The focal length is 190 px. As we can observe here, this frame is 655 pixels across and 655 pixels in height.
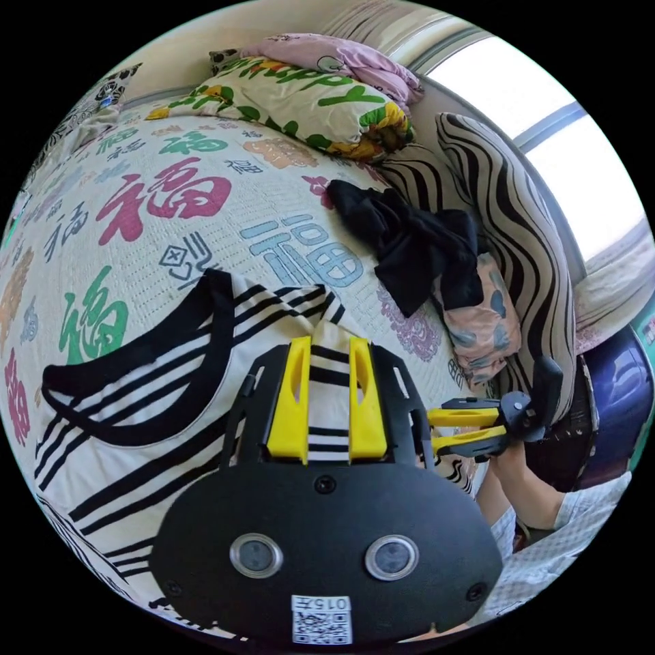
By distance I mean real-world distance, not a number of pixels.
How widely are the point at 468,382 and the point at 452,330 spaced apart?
114 millimetres

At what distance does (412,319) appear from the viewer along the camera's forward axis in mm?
268

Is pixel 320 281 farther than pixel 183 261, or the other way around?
pixel 320 281

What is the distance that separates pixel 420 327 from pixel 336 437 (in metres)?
0.20

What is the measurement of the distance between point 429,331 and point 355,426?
0.26 m

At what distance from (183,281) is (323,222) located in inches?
7.73

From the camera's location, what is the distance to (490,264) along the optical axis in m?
0.30

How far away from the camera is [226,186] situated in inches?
7.37

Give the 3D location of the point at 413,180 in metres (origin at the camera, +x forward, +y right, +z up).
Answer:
(0.414, 0.237, 0.444)

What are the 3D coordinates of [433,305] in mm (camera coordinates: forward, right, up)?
(318, 186, 53)

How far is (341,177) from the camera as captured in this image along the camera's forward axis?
0.33 meters

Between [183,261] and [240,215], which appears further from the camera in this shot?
[240,215]

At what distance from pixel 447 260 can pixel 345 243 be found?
0.534ft

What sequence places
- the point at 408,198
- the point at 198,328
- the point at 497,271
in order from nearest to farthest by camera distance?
the point at 198,328, the point at 497,271, the point at 408,198

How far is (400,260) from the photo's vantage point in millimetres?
255

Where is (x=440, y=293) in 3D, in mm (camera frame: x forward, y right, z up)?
(300, 191, 73)

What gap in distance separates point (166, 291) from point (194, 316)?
1.57 inches

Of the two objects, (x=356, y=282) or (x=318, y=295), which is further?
(x=356, y=282)

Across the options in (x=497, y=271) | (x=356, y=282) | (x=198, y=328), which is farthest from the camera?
(x=497, y=271)

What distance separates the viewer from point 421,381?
23.8 centimetres

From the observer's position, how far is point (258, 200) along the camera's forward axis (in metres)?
0.20

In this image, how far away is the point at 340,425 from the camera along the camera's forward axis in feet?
0.54

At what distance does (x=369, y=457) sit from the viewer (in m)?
0.06
